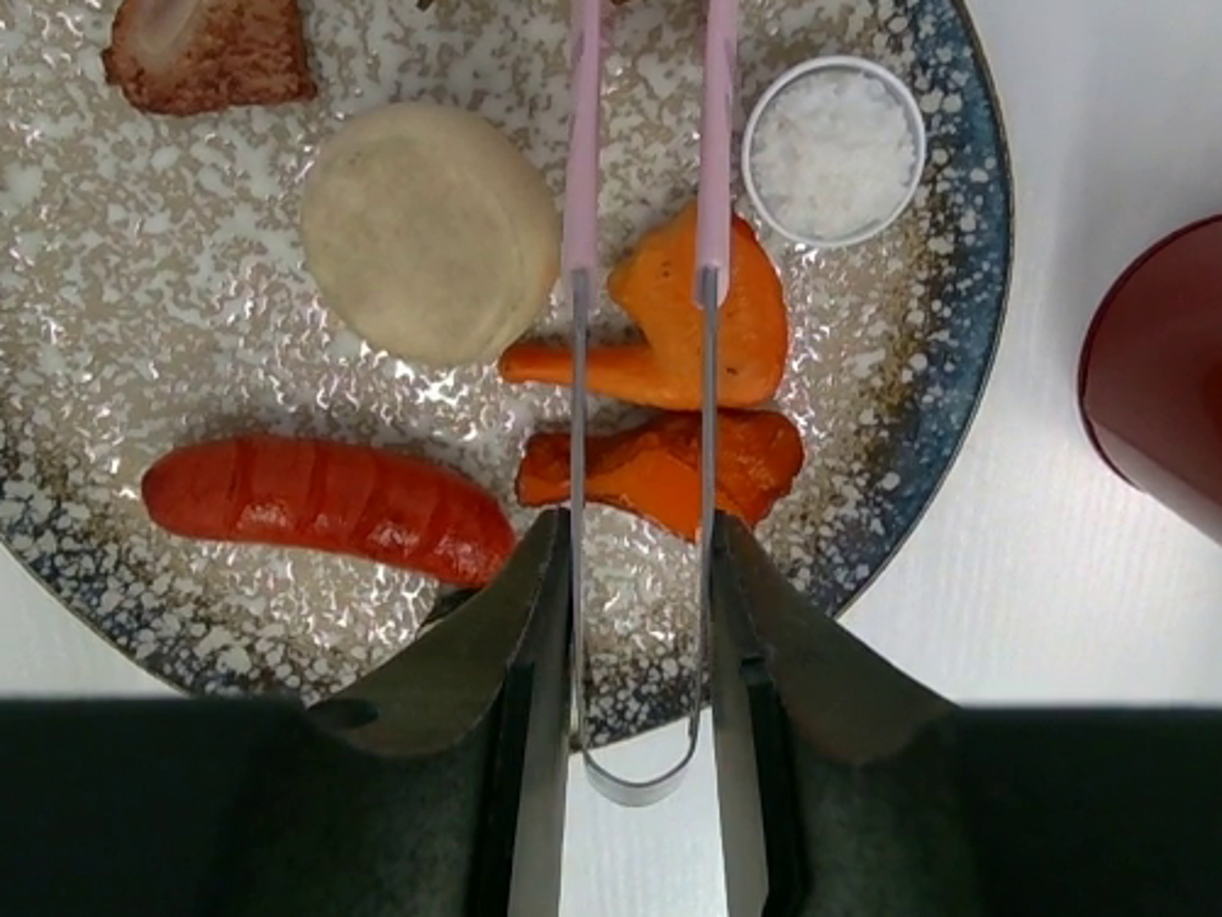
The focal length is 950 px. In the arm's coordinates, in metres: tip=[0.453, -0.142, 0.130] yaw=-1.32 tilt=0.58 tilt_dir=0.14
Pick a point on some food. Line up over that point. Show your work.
Food: at (428, 218)
Going straight down, the gripper lands at: (628, 390)
Gap right in the picture ≈ -0.044 m
Gap up in the picture ≈ 0.043 m
Picture right, in the arm's axes = (cos(yaw), sin(yaw)) = (cos(-1.32), sin(-1.32)) = (0.248, -0.969)
Picture up, in the arm's axes = (-sin(yaw), cos(yaw)) = (0.969, 0.248)
Move = gap right × picture right + gap up × picture up = -0.044 × (0.248, -0.969) + 0.043 × (0.969, 0.248) = (0.031, 0.053) m
Target = tip + move = (0.453, -0.142) + (0.031, 0.053) = (0.484, -0.089) m
Distance to move = √(0.031² + 0.053²) = 0.061 m
Lined up before the move (within 0.02 m)? 0.061 ≥ 0.02, so no
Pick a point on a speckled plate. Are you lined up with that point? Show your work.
Speckled plate: at (103, 303)
Going straight down, the gripper lands at: (628, 390)
Gap right in the picture ≈ -0.133 m
Gap up in the picture ≈ 0.018 m
Picture right, in the arm's axes = (cos(yaw), sin(yaw)) = (cos(-1.32), sin(-1.32)) = (0.248, -0.969)
Picture up, in the arm's axes = (-sin(yaw), cos(yaw)) = (0.969, 0.248)
Move = gap right × picture right + gap up × picture up = -0.133 × (0.248, -0.969) + 0.018 × (0.969, 0.248) = (-0.016, 0.133) m
Target = tip + move = (0.453, -0.142) + (-0.016, 0.133) = (0.437, -0.009) m
Distance to move = √((-0.016)² + 0.133²) = 0.134 m
Lined up (within 0.02 m)? 0.134 ≥ 0.02, so no
